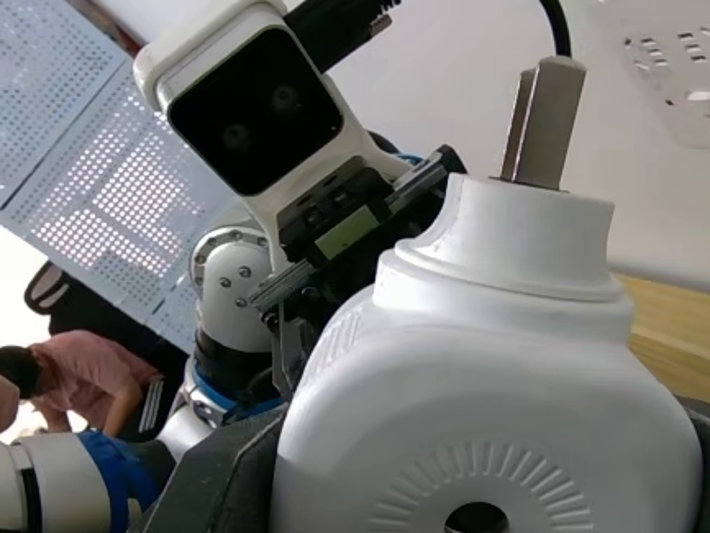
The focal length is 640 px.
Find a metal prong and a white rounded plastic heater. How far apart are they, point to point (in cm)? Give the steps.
Metal prong: pixel (551, 87), depth ≈ 8.7 cm
White rounded plastic heater: pixel (486, 494), depth ≈ 8.3 cm
Offset in the image plane ≈ 5.5 cm
Depth offset = 8.7 - 8.3 = 0.4 cm
Total distance = √(offset in the image plane² + depth offset²) = √(5.5² + 0.4²) = 5.5 cm
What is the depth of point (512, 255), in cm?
8.2
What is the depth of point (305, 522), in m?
0.082
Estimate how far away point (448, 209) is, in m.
0.089
